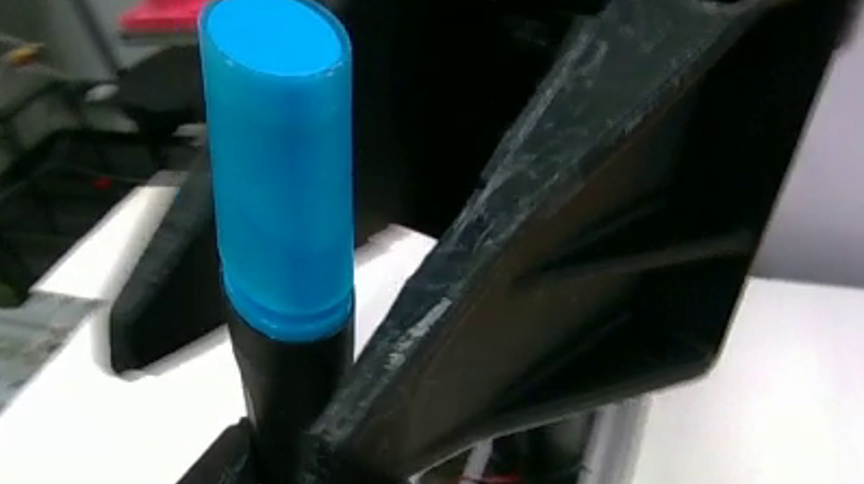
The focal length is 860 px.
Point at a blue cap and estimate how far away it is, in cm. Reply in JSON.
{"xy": [278, 53], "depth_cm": 8.7}
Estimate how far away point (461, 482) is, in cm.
59.5
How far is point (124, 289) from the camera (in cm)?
12.7
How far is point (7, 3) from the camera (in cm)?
263.3
